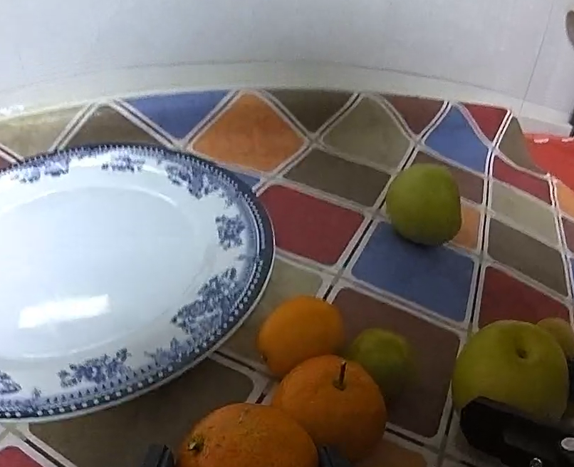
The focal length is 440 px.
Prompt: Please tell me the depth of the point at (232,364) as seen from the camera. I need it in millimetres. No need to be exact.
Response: 173mm

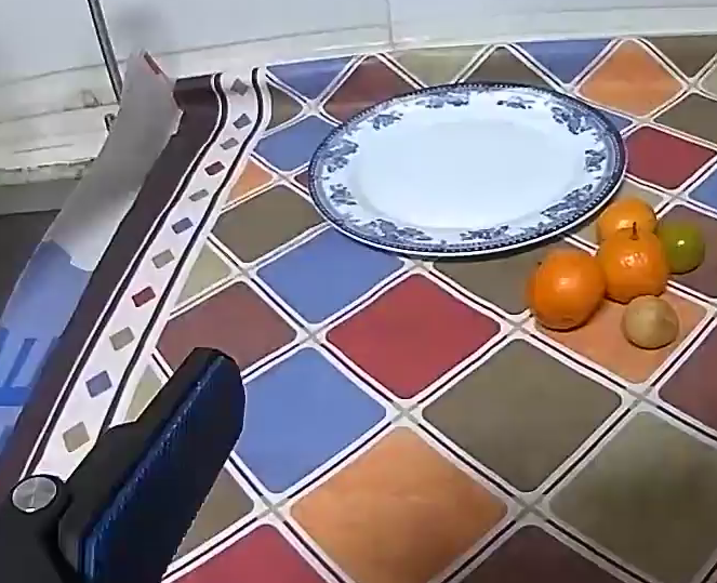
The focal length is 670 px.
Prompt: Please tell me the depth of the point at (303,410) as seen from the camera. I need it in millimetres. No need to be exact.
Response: 322mm

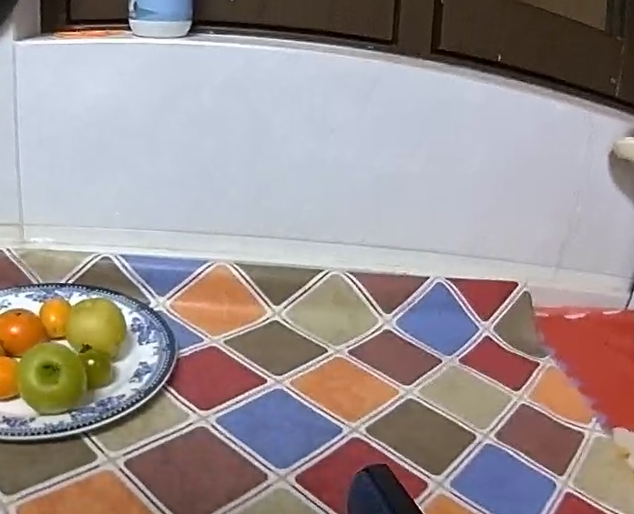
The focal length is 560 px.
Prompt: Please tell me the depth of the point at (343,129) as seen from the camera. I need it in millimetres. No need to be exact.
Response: 524mm

